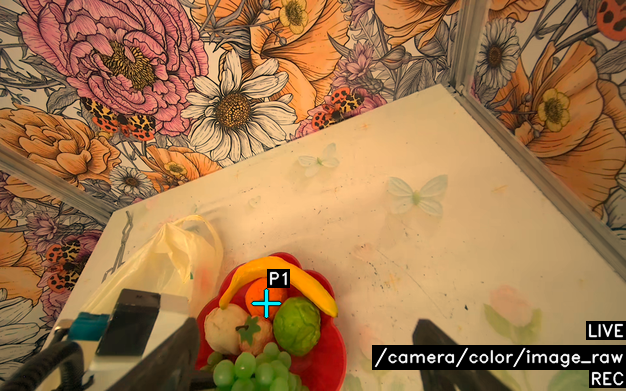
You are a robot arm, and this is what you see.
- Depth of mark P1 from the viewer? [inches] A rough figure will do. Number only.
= 14
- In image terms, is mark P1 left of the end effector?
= yes
